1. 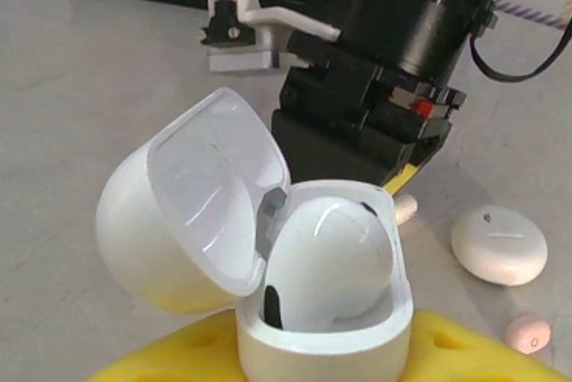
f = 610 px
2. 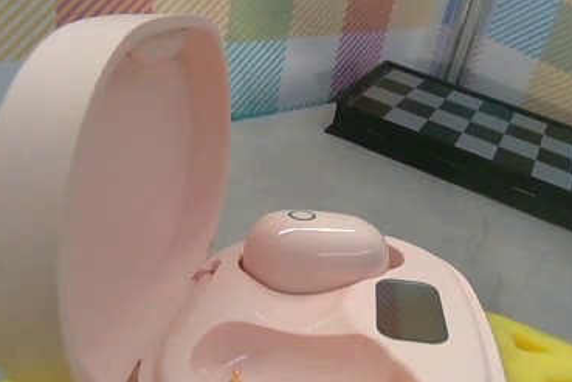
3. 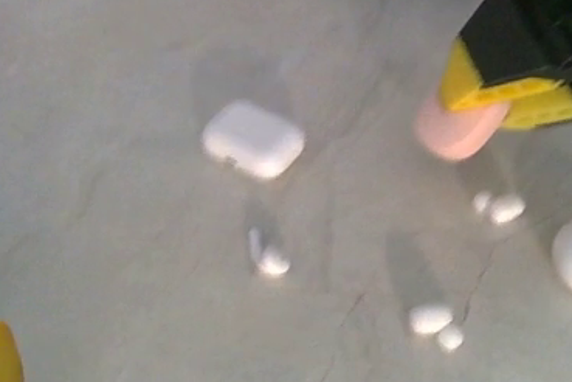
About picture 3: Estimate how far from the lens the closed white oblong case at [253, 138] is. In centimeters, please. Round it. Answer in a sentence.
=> The closed white oblong case at [253, 138] has a depth from the camera of 36 cm.
